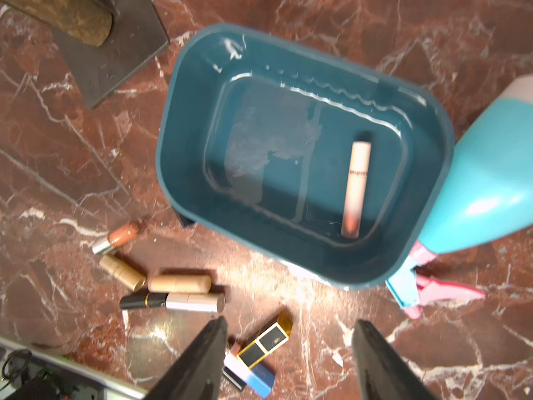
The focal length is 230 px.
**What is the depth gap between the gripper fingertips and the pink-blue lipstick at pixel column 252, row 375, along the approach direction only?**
103 mm

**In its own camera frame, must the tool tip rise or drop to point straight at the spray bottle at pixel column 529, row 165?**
up

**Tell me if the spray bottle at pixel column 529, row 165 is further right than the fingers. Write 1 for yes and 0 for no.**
1

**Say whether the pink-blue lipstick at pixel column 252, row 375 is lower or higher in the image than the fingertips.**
lower

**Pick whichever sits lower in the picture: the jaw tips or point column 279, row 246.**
the jaw tips

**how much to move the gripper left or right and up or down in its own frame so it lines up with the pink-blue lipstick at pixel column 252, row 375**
46 mm to the left and 230 mm down

